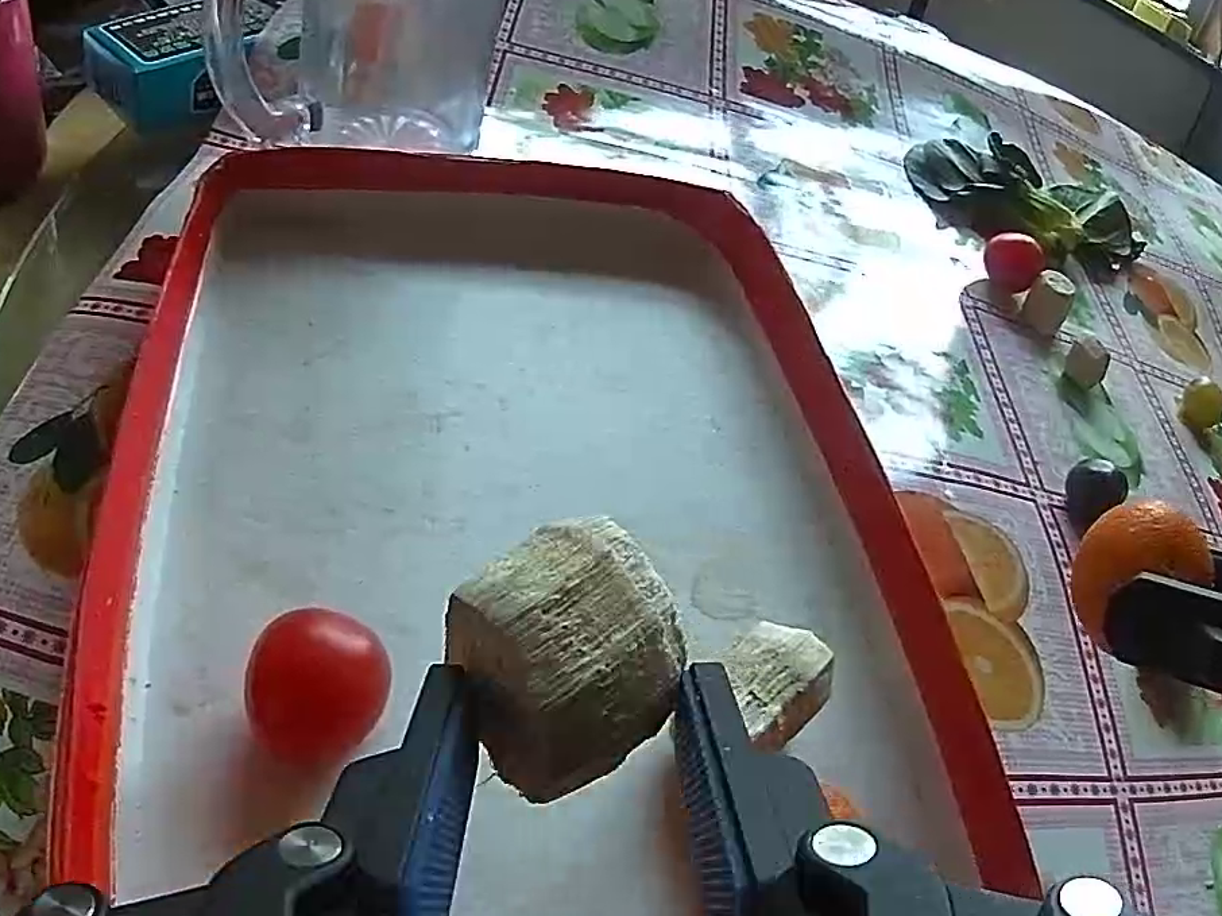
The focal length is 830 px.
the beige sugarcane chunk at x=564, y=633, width ~3.1 cm
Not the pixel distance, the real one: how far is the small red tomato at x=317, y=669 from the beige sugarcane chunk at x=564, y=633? ~7.6 cm
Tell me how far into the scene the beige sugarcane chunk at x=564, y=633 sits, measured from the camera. ~10.9 cm
